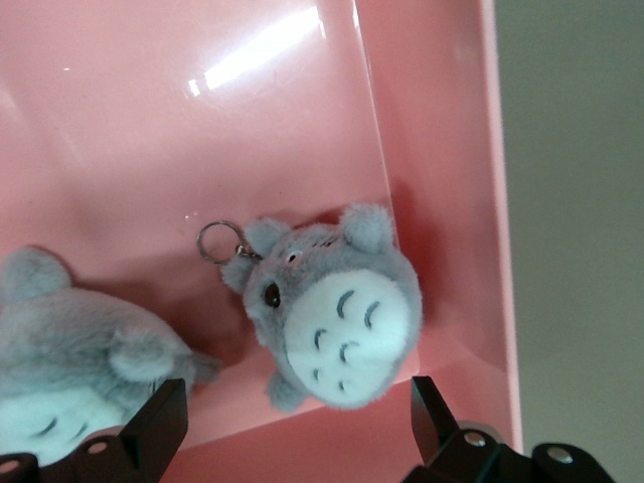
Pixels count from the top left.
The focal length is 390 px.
The distance of the surface at column 582, row 312 from the surface at column 239, row 451 is about 255mm.
The estimated distance from the surface at column 417, row 419 to the surface at column 191, row 361 is 124mm.
Along the viewing axis, the surface at column 582, row 312 lies beyond the surface at column 353, row 157 by 62mm.
The surface at column 191, row 361 has a depth from the camera of 207mm.
Of the surface at column 417, row 419 and the surface at column 567, row 23, the one farther from the camera is the surface at column 567, row 23.
The depth of the surface at column 239, row 451 is 249mm.
